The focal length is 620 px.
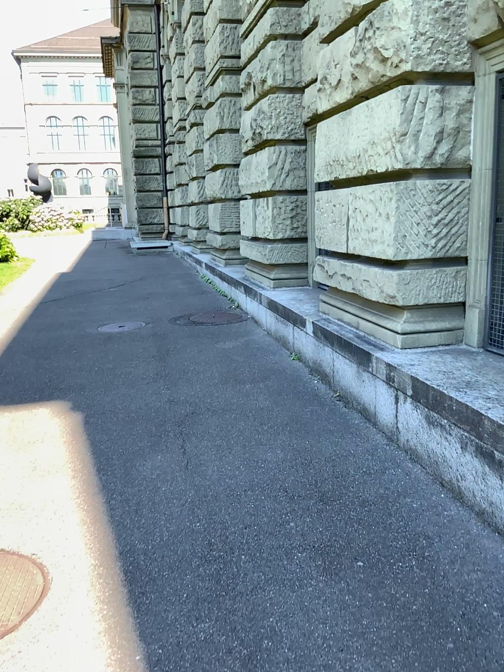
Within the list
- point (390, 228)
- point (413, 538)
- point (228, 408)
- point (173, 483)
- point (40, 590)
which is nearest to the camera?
point (40, 590)

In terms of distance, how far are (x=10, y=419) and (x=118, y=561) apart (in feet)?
6.80

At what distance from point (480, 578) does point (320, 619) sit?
636 mm

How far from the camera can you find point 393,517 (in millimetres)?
2705

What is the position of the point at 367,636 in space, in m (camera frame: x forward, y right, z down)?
(1.99, 0.37, 0.98)

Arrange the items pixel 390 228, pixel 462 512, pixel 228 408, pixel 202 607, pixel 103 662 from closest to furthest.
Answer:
pixel 103 662, pixel 202 607, pixel 462 512, pixel 390 228, pixel 228 408

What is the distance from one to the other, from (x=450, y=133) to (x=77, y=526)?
2.88 meters

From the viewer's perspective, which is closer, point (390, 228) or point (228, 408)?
point (390, 228)

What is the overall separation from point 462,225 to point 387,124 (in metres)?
0.75

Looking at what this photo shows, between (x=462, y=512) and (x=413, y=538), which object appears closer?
(x=413, y=538)

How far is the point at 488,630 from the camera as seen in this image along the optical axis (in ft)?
6.55

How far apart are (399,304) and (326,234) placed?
3.52ft

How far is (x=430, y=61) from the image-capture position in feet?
11.2

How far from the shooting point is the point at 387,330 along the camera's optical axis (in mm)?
3999

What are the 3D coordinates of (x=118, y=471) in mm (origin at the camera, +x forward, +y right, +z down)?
(3360, -728, 740)

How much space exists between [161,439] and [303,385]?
130cm

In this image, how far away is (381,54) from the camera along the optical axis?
11.9 ft

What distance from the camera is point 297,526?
2683 mm

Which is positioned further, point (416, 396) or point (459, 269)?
point (459, 269)

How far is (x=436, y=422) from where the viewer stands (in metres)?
3.00

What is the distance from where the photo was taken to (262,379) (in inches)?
188

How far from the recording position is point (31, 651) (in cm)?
202

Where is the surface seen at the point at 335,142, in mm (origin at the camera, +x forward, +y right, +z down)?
(4254, 574, -1337)
